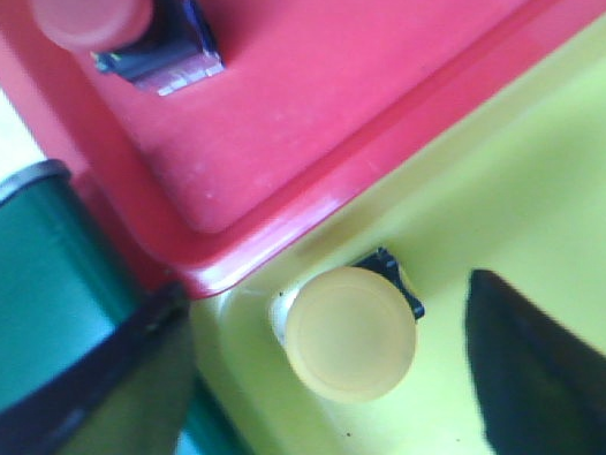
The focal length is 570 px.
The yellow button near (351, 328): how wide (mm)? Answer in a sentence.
Width-wise, the yellow button near (351, 328) comes in at 38 mm.
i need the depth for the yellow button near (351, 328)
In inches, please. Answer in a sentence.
The estimated depth of the yellow button near (351, 328) from the camera is 6.4 in.
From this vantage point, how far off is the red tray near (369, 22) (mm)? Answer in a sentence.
The camera is separated from the red tray near (369, 22) by 243 mm.
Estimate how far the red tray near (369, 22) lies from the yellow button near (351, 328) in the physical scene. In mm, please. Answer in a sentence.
The estimated distance from the red tray near (369, 22) to the yellow button near (351, 328) is 135 mm.
